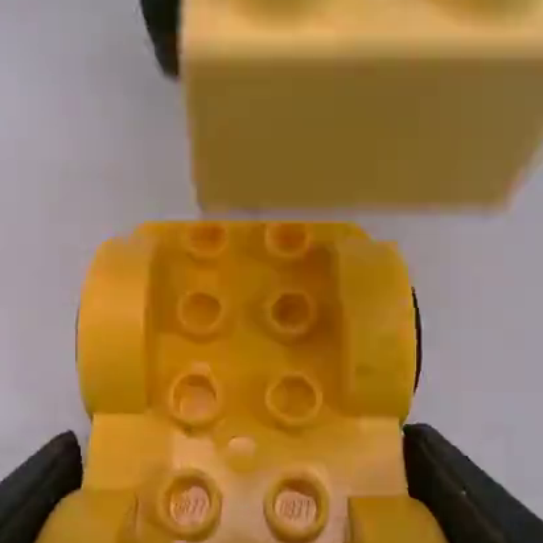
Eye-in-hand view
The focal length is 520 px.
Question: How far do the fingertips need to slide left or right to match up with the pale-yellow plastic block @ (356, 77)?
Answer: Should be 0.9 cm right.

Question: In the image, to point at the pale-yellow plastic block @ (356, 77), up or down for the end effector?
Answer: That's a move up.

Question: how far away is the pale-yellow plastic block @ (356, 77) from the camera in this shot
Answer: Depth: 4.1 cm.

